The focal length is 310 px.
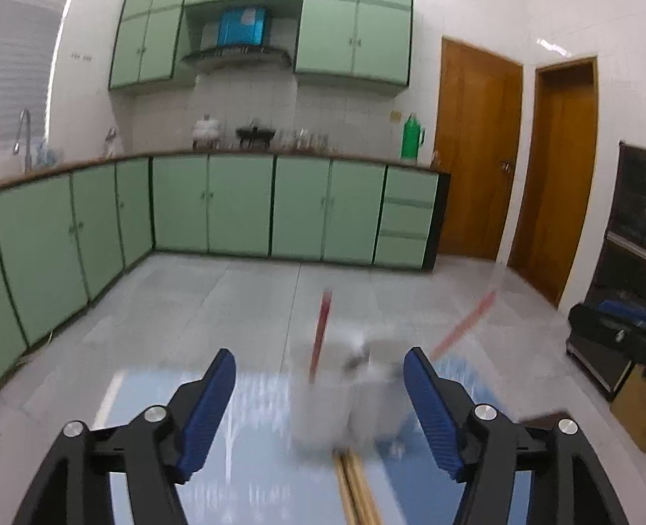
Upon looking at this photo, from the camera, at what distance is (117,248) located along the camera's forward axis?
1590 millimetres

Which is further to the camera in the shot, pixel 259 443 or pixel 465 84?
pixel 465 84

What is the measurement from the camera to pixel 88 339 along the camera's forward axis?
1.091 metres

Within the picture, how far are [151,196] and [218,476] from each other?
2.192 metres

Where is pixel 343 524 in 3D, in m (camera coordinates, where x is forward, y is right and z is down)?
(0.218, 0.021, 0.258)

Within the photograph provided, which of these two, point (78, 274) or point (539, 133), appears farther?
point (539, 133)

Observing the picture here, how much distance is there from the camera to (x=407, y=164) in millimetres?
1919

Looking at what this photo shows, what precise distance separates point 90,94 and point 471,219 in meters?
3.426

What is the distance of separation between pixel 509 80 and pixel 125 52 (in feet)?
10.942

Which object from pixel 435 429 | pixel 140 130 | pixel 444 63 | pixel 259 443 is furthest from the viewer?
pixel 140 130

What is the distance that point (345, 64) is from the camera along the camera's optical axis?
1742 millimetres

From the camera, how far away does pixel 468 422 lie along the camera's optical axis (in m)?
0.071

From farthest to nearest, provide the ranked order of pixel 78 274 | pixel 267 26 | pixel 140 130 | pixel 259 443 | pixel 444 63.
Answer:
1. pixel 140 130
2. pixel 444 63
3. pixel 267 26
4. pixel 78 274
5. pixel 259 443

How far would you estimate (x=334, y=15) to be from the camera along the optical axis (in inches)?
62.71

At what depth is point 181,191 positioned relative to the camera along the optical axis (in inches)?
77.60

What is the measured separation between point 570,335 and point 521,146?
1889 millimetres

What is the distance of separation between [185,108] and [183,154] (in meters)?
0.717

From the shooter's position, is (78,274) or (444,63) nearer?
(78,274)

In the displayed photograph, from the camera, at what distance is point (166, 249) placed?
2144 millimetres

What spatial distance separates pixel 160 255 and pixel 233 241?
0.610 m

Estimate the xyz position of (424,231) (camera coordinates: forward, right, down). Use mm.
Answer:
(2075, 719, -219)

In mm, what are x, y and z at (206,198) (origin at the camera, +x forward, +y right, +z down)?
(1996, -812, -451)

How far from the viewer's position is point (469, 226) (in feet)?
8.613
